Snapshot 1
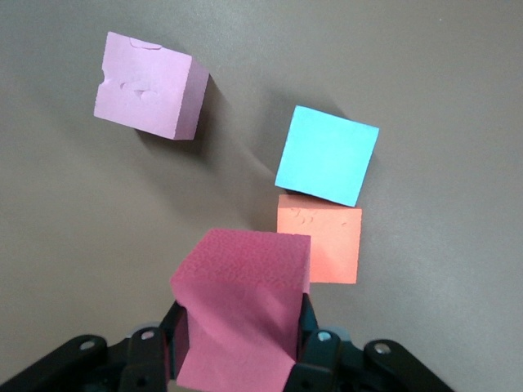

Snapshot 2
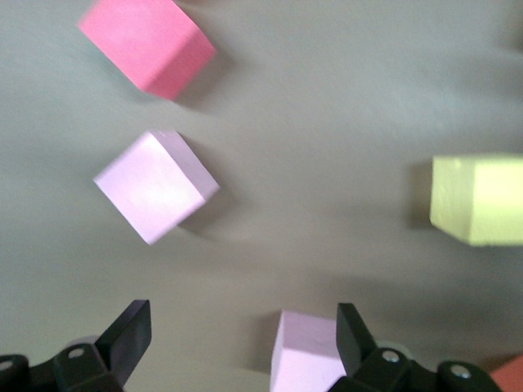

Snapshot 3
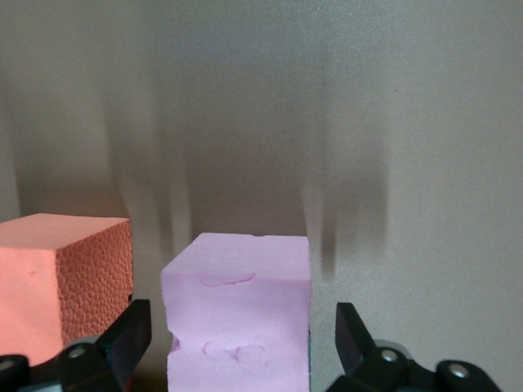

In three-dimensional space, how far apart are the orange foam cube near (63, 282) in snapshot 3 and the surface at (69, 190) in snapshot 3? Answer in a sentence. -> That's roughly 7.3 cm.
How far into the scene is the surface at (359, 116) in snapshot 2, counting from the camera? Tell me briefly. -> 27.0 cm.
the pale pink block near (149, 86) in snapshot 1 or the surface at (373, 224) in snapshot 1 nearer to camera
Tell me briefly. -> The pale pink block near (149, 86) in snapshot 1, I think.
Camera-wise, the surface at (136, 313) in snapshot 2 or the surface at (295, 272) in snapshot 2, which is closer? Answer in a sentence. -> The surface at (136, 313) in snapshot 2 sits closer.
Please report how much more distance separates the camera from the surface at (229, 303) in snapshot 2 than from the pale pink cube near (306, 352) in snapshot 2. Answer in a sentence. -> The surface at (229, 303) in snapshot 2 is farther by 5.6 cm.
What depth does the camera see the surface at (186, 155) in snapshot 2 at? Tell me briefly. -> About 26.4 cm from the camera.
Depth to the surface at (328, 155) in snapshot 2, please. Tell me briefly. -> About 27.8 cm.
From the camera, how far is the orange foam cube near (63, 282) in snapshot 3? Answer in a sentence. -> It's 14.1 cm away.
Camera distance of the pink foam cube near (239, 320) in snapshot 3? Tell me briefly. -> Depth: 12.7 cm.
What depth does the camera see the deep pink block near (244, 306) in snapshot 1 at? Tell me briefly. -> 12.8 cm.
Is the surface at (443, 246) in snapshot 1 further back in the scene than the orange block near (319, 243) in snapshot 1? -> Yes.
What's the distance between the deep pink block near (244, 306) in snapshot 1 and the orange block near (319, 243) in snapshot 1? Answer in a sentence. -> It's about 12.2 cm.
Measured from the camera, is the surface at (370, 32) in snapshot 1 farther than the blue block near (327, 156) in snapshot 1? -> Yes.
